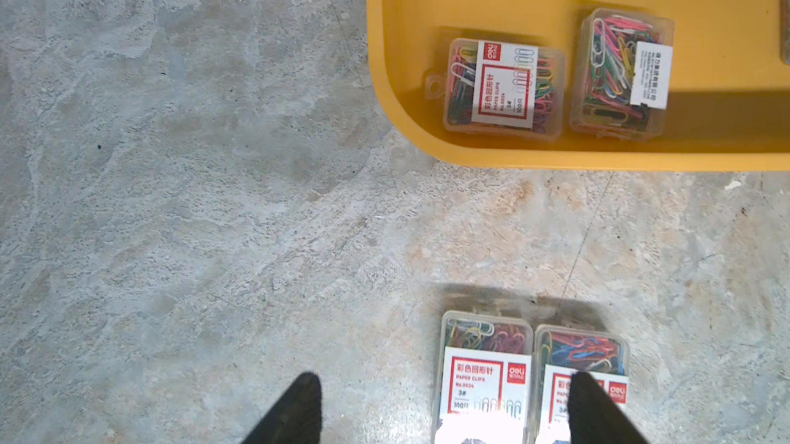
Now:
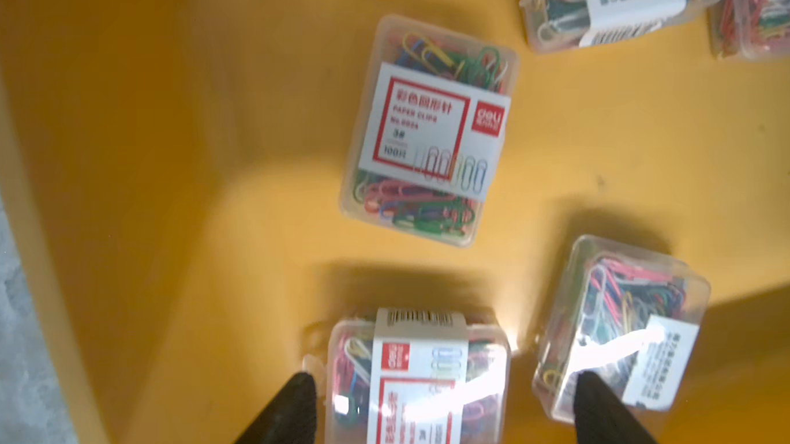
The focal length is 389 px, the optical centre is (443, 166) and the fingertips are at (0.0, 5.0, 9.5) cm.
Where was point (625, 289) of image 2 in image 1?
[619, 34]
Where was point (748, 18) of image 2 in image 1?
out of view
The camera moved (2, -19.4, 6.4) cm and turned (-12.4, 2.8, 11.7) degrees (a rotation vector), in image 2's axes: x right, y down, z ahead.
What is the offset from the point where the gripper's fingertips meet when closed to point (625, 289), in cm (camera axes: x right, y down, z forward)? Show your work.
Same point in image 1: (619, 34)
Lens distortion: small
With the camera's turn undone = (619, 34) rotated by (12.4, -2.8, -11.7) degrees = (573, -101)
Shift in y = -101 - 289 = -390 px
Pixels from centre = -101 - 166 = -267 px
Depth = (focal length · move down - pixels from centre · move ahead) / shift = (389 · (-19.4) - (-267) · 6.4) / (-390) = (-7546.6 - (-1708.8)) / (-390) = -5837.8 / (-390) = 15.0 cm
Right of the camera ≈ 7.1 cm
Down from the camera ≈ 4.4 cm
From the fingertips = (right, down, depth) - fingertips = (7.1, 4.4, 15.0) - (0.0, 5.0, 9.5) = (7.1, -0.6, 5.5) cm
Would the fingertips close on that exact spot? no
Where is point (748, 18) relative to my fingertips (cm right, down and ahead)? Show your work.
Same point in image 1: out of view, so can't triangulate
Depth by eye ≈ 14.4 cm
Right of the camera ≈ 11.4 cm
Down from the camera ≈ -5.2 cm
From the fingertips = (right, down, depth) - fingertips = (11.4, -5.2, 14.4) - (0.0, 5.0, 9.5) = (11.4, -10.2, 4.9) cm
Would the fingertips close on that exact spot? no
